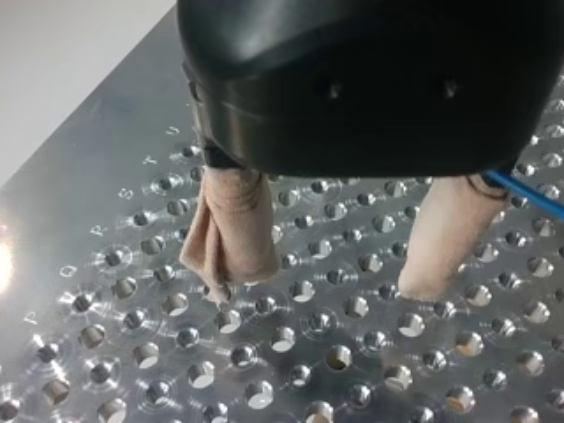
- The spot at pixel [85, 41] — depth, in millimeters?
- 295 millimeters, roughly.
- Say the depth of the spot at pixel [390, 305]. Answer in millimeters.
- Roughly 187 millimeters.
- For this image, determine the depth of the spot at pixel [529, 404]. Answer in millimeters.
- Estimated at 163 millimeters.
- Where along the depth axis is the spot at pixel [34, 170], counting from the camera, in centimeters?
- The camera is 23 centimeters from the spot at pixel [34, 170].
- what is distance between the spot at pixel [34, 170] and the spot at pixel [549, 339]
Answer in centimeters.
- Close to 21 centimeters.
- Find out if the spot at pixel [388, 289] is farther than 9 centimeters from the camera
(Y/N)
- Y
